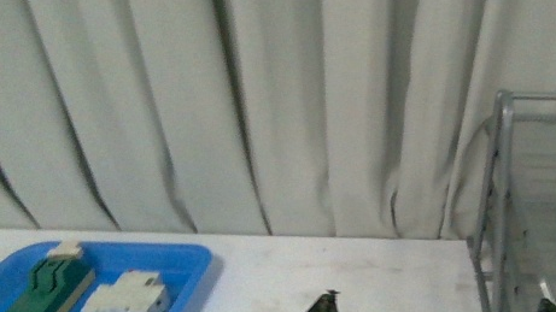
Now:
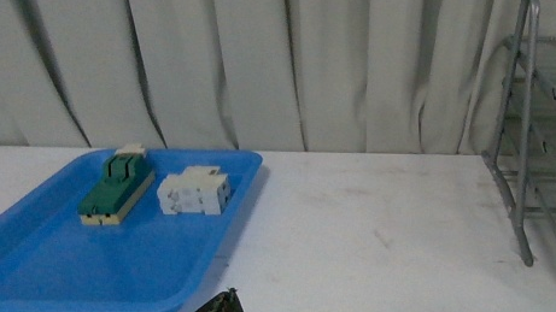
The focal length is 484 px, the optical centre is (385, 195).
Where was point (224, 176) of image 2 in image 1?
[161, 288]
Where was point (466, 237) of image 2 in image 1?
out of view
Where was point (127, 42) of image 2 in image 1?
[60, 128]
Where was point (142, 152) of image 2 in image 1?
[77, 252]
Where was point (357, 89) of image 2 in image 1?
[320, 175]
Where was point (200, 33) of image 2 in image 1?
[137, 120]
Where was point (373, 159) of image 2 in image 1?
[342, 247]
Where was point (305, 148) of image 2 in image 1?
[269, 232]
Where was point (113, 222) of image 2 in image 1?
out of view
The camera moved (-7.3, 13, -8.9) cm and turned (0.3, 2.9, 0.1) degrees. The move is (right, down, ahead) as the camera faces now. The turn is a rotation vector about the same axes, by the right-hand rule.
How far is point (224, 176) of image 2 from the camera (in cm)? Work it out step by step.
Match in image 1: (161, 288)
Lens distortion: small
With the camera's turn undone = (161, 288) rotated by (-0.3, -2.9, -0.1) degrees = (130, 293)
Shift in y = 293 - 176 = 117 px
Pixels from centre = 293 - 195 = 98 px
Depth = (focal length * move down - pixels from centre * move ahead) / shift = (484 * 13 - 98 * (-8.9)) / 117 = (6292 - (-872.2)) / 117 = 7164.2 / 117 = 61.2 cm
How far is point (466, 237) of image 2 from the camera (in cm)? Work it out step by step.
Match in image 1: out of view, so can't triangulate
Estimated depth ~ 56.6 cm
